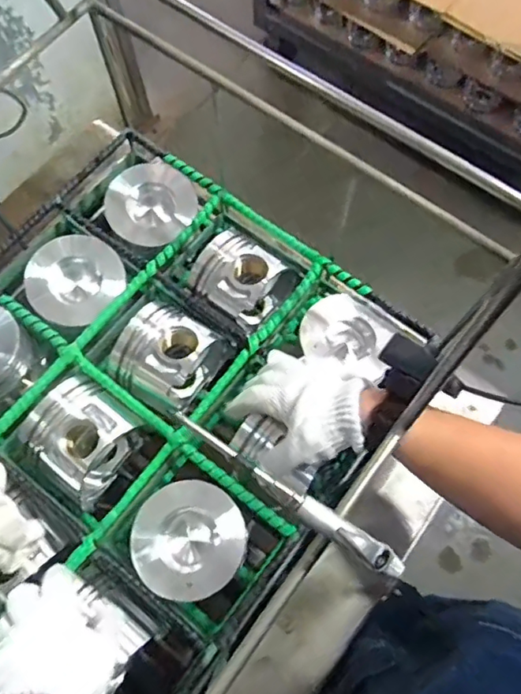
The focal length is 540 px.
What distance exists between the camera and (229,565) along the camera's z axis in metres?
0.55

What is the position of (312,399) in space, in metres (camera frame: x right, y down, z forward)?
(0.046, 0.047, 0.482)

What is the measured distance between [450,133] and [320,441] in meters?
1.25

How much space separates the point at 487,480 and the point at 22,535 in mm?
404

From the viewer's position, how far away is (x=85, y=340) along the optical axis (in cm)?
60.0

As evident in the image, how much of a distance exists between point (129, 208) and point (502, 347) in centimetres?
110.1

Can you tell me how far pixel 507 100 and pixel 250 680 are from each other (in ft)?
4.38

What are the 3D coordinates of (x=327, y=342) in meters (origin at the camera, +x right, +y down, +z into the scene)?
(0.075, -0.005, 0.608)

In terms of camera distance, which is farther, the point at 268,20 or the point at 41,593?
the point at 268,20

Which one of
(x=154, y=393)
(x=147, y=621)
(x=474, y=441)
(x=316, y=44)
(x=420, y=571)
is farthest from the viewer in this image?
(x=316, y=44)

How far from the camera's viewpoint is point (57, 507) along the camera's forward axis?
55.6 centimetres

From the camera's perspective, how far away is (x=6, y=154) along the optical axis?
49.25 inches

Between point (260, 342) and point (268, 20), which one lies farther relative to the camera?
point (268, 20)

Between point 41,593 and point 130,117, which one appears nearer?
point 41,593

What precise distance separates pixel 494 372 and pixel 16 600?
1.22m

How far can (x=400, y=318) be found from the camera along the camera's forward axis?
0.60 meters

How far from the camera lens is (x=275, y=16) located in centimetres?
154.1

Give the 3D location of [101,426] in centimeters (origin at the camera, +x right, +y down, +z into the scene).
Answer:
(-16.3, 8.2, 55.2)

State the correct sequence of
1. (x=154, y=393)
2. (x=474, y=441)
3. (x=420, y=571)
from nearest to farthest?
(x=474, y=441), (x=154, y=393), (x=420, y=571)

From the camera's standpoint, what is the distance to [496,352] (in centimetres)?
141.7

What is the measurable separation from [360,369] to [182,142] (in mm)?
1205

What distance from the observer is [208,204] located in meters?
0.65

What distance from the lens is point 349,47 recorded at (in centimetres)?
147.1
